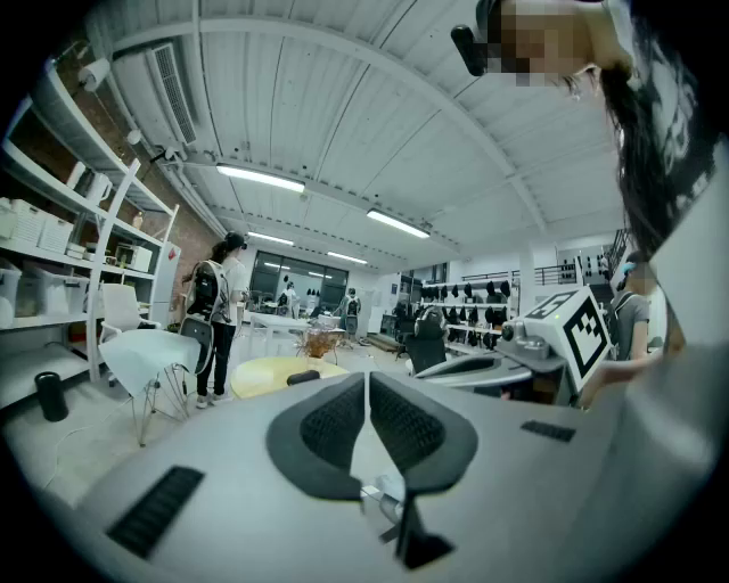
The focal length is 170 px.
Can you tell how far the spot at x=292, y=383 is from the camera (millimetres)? It's 617mm away.
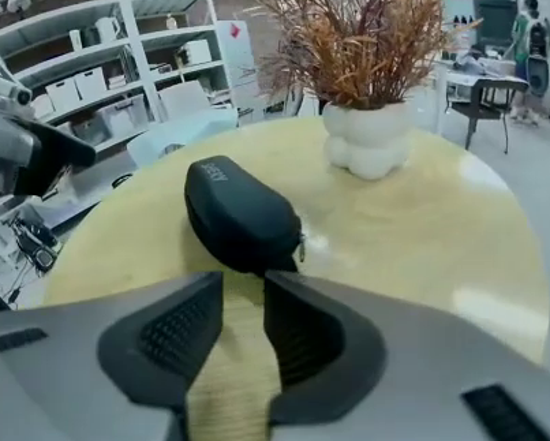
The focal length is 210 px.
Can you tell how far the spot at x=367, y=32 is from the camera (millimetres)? It's 123mm away.
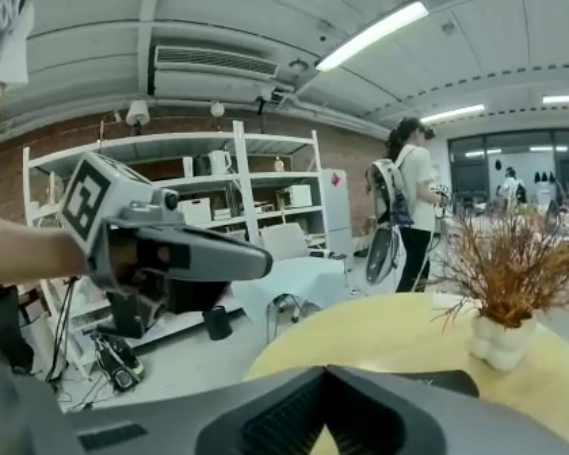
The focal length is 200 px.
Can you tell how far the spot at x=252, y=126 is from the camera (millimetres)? It's 2822mm away.
